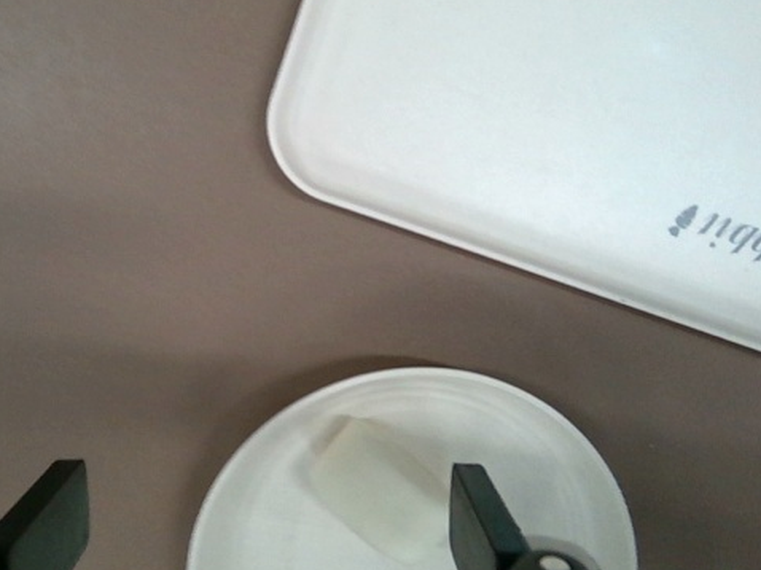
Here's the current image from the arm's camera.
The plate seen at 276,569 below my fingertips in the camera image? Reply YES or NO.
YES.
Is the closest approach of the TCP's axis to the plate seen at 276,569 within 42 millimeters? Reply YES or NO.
NO.
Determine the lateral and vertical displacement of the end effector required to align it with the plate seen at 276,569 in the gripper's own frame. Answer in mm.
Left by 4 millimeters, then down by 89 millimeters.
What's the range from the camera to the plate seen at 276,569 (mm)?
286 millimeters.
